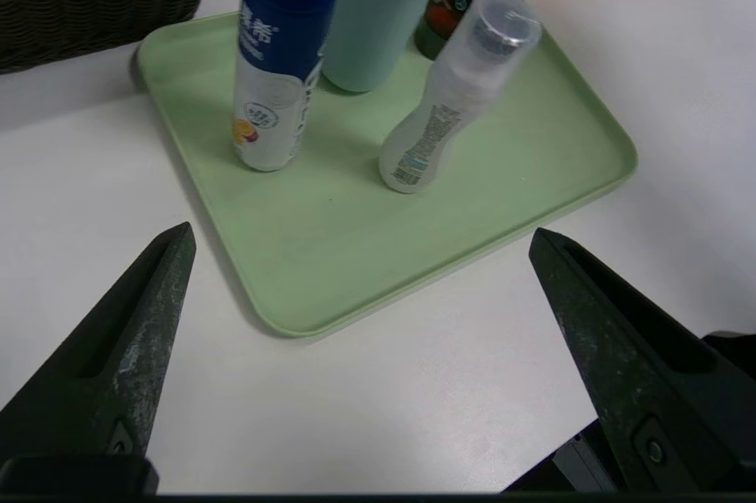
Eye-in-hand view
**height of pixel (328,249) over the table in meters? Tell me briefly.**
Its height is 0.000 metres.

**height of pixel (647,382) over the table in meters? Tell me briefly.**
Its height is 0.226 metres.

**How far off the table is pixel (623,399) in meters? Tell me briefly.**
It's 0.217 metres up.

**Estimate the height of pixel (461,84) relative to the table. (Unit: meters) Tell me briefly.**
Its height is 0.117 metres.

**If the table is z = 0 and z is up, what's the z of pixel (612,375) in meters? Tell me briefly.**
Its height is 0.216 metres.

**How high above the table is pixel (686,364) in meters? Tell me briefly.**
It's 0.227 metres up.

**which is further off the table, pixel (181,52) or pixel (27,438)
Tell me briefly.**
Pixel (27,438) is higher.

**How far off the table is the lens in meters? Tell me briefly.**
The camera is at 0.294 metres.

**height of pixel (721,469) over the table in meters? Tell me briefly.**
It's 0.236 metres up.

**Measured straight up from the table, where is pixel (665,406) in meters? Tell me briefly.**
Its height is 0.228 metres.

